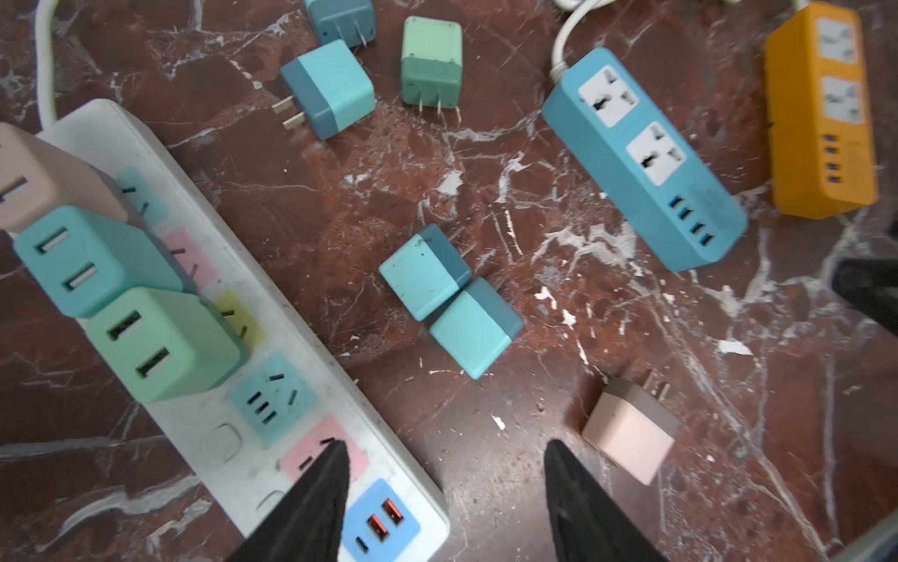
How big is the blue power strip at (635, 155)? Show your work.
True size ≈ 15.9 cm
Edge pixels: (566, 72), (720, 258)
Apparent size = √((720 − 566)² + (258 − 72)²) = 241 px
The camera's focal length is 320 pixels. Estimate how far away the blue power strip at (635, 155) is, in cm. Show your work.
Distance = focal length × true size / apparent size = 320 × 15.9 / 241 = 21.1 cm
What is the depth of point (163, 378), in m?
0.122
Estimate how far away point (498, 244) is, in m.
0.227
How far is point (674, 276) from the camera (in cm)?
24.2
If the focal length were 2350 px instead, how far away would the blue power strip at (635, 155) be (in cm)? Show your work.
Distance = focal length × true size / apparent size = 2350 × 15.9 / 241 = 155.0 cm
